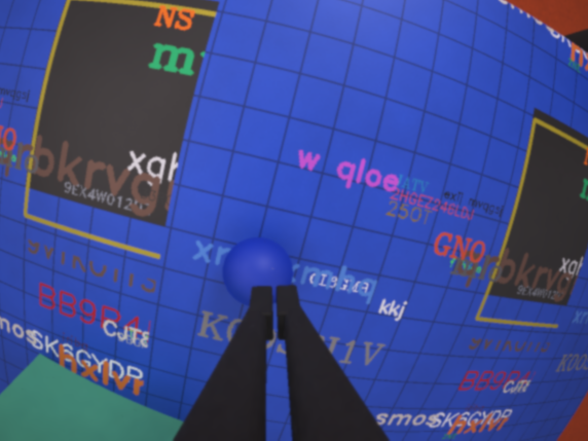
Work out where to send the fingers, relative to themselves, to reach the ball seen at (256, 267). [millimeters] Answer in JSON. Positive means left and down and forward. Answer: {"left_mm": 7, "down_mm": -1, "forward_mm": 28}
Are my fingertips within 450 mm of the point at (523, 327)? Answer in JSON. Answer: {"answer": true}
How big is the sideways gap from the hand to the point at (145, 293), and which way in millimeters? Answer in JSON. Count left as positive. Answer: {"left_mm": 66}
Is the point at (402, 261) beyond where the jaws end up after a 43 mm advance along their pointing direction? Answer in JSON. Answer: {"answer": true}
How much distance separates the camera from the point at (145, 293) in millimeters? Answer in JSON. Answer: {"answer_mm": 173}
